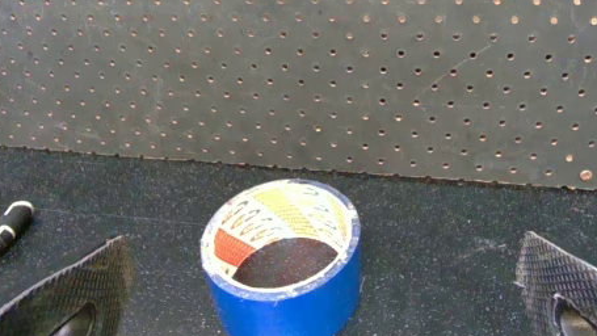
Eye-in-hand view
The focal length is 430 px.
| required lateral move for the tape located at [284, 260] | left |
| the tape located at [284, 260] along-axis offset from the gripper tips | 13.3 centimetres |
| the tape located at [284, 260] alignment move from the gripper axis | left: 3.0 centimetres / down: 15.3 centimetres |
